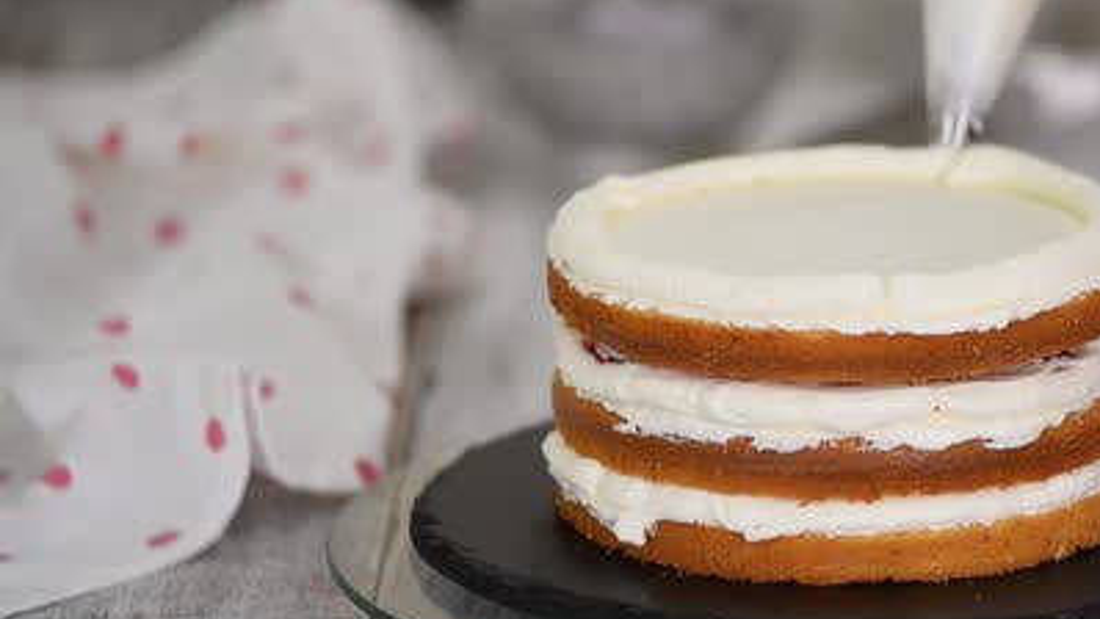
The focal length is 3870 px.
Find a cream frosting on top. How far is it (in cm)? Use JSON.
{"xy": [849, 241], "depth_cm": 110.9}
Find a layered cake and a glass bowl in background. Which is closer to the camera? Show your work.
Layered cake: at (849, 363), depth ≈ 105.2 cm
Glass bowl in background: at (634, 48), depth ≈ 172.0 cm
Depths: 105.2 < 172.0
Answer: layered cake
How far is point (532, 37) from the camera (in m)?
1.73
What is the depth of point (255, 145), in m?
1.59
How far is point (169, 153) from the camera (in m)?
1.55
